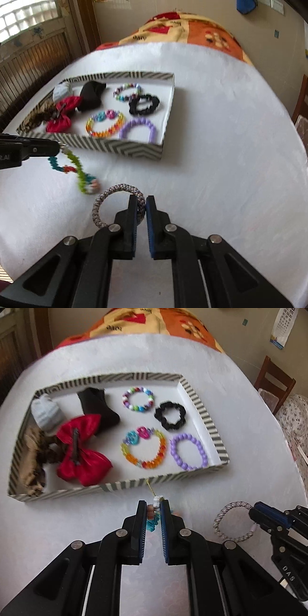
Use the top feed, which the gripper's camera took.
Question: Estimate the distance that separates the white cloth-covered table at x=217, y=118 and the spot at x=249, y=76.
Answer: 28.0 centimetres.

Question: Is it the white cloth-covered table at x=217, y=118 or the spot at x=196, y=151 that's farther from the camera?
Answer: The white cloth-covered table at x=217, y=118.

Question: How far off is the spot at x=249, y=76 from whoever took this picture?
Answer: 35.3 centimetres.

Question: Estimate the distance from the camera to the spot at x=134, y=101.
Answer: 28.1 centimetres.

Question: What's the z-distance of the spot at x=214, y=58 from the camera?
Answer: 36.9 centimetres.

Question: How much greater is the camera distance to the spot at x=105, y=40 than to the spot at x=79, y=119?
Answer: 41.3 centimetres.

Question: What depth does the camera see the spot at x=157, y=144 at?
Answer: 17.9 centimetres.

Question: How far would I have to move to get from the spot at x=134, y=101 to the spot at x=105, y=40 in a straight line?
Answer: 78.3 centimetres.

